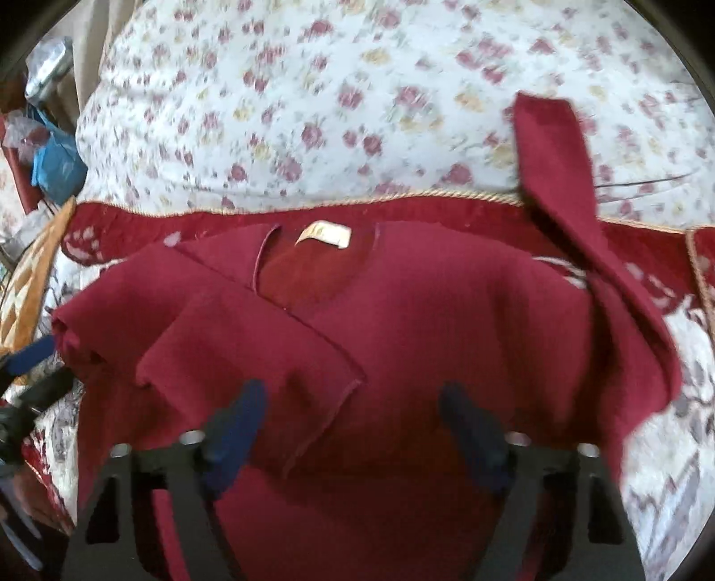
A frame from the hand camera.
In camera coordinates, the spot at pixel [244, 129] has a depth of 26.3 centimetres.
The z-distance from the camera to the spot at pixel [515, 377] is 12.3 centimetres.
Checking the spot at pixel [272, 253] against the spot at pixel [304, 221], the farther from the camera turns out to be the spot at pixel [304, 221].
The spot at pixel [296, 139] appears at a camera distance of 25.7 centimetres.
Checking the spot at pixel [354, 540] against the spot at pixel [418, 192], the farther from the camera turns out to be the spot at pixel [418, 192].
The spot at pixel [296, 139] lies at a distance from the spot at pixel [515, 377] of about 29.9 centimetres.
